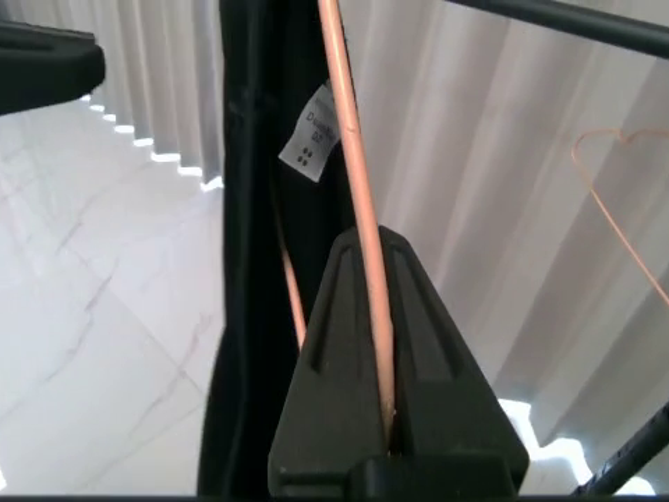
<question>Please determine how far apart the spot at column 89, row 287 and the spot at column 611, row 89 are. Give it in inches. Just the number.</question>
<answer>63.1</answer>
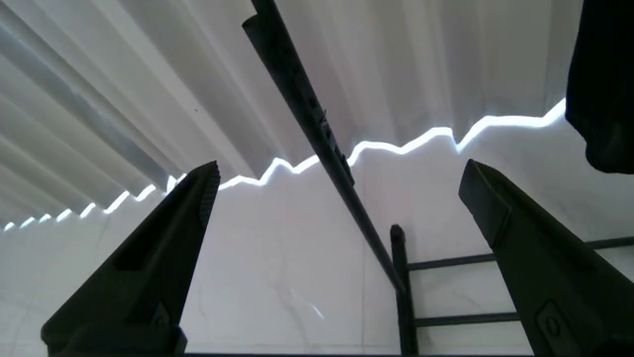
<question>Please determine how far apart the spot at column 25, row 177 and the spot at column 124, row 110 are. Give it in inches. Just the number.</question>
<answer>31.7</answer>
